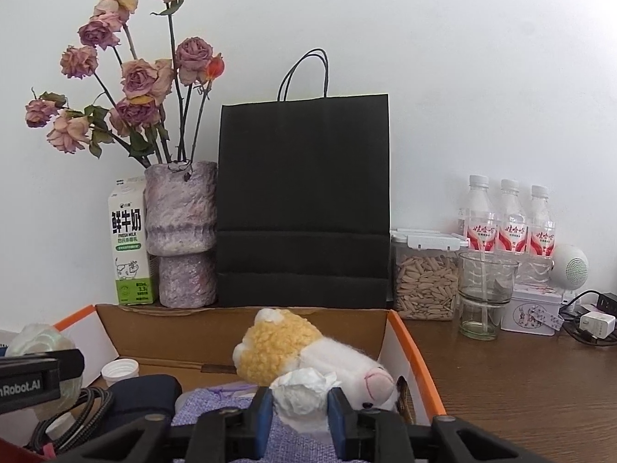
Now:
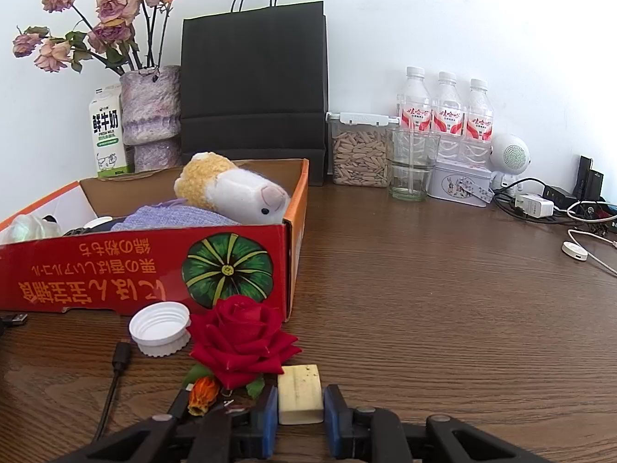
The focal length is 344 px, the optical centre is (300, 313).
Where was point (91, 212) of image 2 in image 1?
[110, 348]
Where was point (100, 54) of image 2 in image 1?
[123, 138]
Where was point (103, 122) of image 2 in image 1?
[124, 222]
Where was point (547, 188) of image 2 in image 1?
[601, 297]
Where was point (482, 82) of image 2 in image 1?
[544, 189]
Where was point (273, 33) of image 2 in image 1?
[329, 132]
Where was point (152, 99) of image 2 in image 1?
[183, 202]
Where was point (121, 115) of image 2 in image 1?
[146, 217]
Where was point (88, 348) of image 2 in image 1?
out of view
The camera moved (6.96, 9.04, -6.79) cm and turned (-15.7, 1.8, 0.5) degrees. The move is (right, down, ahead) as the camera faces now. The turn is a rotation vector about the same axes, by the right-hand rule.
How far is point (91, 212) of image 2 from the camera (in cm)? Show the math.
Match in image 1: (110, 348)
Lens distortion: too large to triangulate
Depth ≈ 41.3 cm
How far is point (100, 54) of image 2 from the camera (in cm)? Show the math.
Match in image 1: (123, 138)
Lens distortion: too large to triangulate
Depth ≈ 43.0 cm
